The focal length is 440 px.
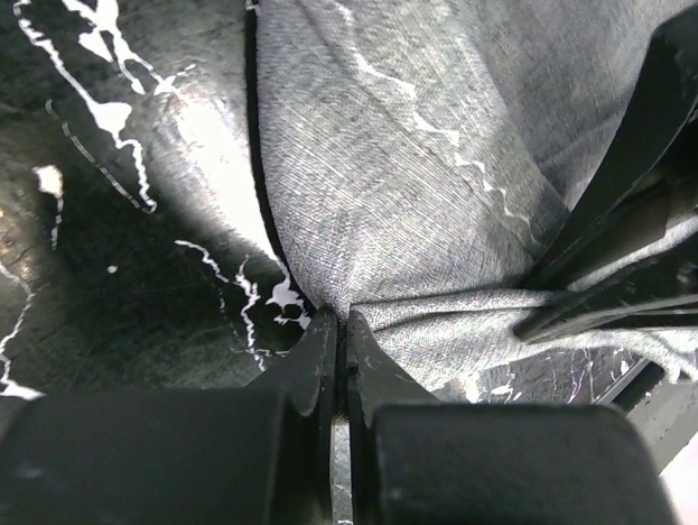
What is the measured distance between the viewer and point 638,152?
0.128 m

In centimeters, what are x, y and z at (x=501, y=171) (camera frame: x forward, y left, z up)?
(16.4, -5.8, 3.4)

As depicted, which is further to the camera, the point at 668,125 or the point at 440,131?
the point at 440,131

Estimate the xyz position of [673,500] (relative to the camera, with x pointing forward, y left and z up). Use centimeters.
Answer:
(42.2, -31.9, -23.4)

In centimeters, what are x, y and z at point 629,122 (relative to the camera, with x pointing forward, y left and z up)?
(12.9, -8.4, 4.2)

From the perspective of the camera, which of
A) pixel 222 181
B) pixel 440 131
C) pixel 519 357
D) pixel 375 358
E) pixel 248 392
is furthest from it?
pixel 519 357

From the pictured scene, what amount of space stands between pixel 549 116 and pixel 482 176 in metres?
0.045

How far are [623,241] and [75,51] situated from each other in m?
0.178

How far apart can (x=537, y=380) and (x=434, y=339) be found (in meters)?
0.110

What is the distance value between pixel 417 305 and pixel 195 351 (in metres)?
0.076

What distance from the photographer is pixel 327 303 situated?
0.471 feet

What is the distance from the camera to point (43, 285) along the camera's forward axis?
109 mm

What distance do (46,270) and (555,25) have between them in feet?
0.613

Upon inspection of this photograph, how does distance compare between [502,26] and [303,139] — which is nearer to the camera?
[303,139]

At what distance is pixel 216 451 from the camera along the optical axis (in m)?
0.031

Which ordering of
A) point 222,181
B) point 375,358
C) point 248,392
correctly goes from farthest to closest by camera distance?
1. point 222,181
2. point 375,358
3. point 248,392

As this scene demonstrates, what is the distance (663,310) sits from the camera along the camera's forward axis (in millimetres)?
157

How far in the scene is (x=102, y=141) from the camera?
0.348 ft

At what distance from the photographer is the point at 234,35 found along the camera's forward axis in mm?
113

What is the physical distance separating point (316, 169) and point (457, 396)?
0.131 metres

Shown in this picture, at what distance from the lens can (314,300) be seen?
5.71 inches

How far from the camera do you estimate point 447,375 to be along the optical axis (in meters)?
0.172

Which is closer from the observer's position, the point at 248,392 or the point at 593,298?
the point at 248,392
